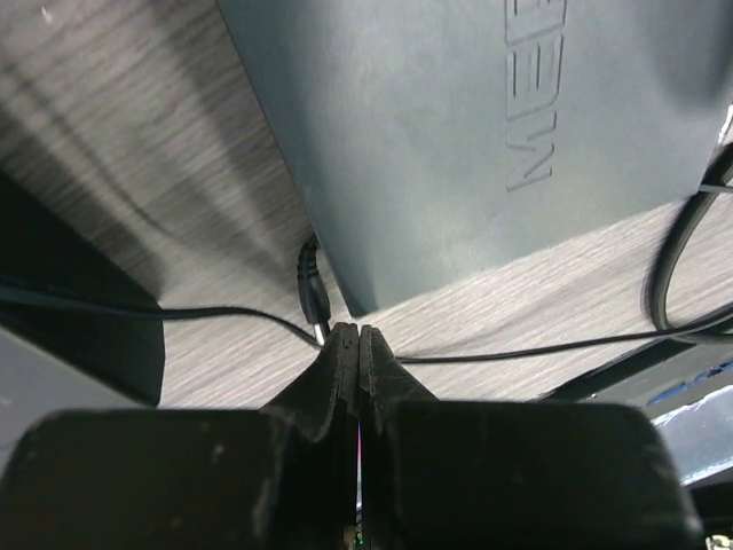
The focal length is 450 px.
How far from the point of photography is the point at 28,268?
8.9 centimetres

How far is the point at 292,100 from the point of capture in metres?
0.07

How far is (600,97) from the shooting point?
8.3 cm

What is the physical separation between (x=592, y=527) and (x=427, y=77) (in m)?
0.06

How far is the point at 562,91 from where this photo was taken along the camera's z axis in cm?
8.0

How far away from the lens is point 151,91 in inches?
3.63

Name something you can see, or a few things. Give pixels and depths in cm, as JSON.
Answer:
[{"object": "switch", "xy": [458, 138], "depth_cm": 8.0}, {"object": "plug", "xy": [310, 279], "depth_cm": 13.2}]

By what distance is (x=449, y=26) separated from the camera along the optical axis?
0.220 feet

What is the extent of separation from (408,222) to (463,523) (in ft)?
0.22

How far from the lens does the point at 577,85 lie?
80 mm

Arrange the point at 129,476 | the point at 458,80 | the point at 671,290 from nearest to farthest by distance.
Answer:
the point at 129,476 < the point at 458,80 < the point at 671,290

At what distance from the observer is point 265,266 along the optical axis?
135 millimetres

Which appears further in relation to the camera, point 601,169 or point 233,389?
point 233,389

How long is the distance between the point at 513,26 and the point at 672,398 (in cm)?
36.0

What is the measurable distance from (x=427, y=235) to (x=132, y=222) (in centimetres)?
7.4

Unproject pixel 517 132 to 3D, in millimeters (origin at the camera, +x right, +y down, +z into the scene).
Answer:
(28, -27, 84)

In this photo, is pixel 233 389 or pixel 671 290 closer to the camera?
pixel 233 389

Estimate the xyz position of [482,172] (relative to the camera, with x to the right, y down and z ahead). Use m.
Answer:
(0.022, -0.020, 0.087)
